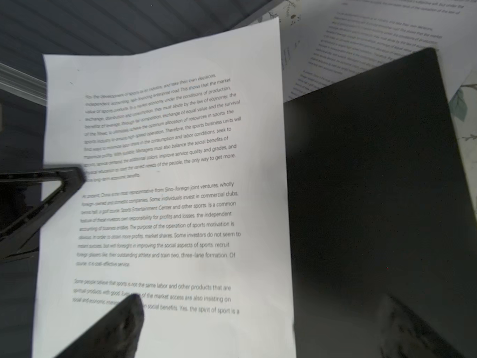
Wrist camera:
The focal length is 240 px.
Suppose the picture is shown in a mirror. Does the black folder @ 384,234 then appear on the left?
yes
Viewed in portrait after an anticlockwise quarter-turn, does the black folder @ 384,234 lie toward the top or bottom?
top
